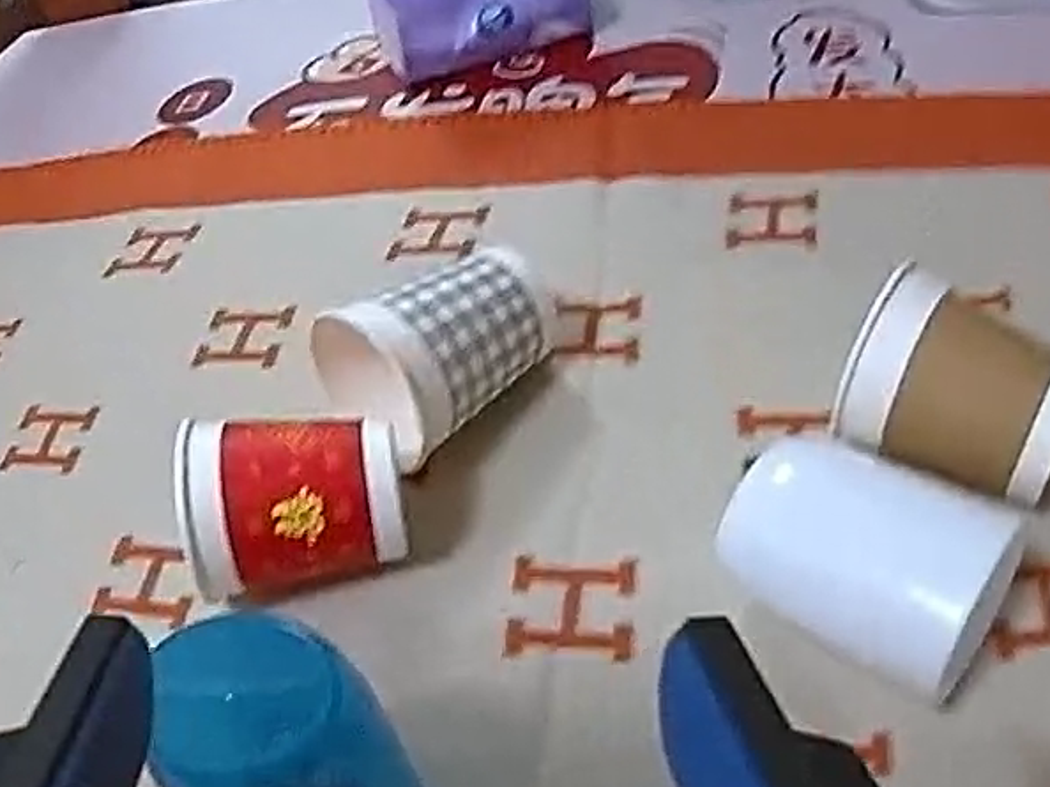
[request] Shifting my gaze from the white cup @ (877, 561) to the red paper cup @ (278, 506) in this shot, do my eyes move left or right?
[reply] Left
[request] If a robot asked for the item further right, in the camera's view, chose wrongly, which did it take, the white cup @ (877, 561) or the red paper cup @ (278, 506)?
[reply] The red paper cup
[request] In pixel coordinates where y counts downward from the top row, which of the red paper cup @ (278, 506) or the blue plastic cup @ (278, 754) has the smaller y value?
[reply] The red paper cup
[request] In a depth map from this camera where larger values mean farther, would the red paper cup @ (278, 506) have a smaller value than the blue plastic cup @ (278, 754)?
[reply] No
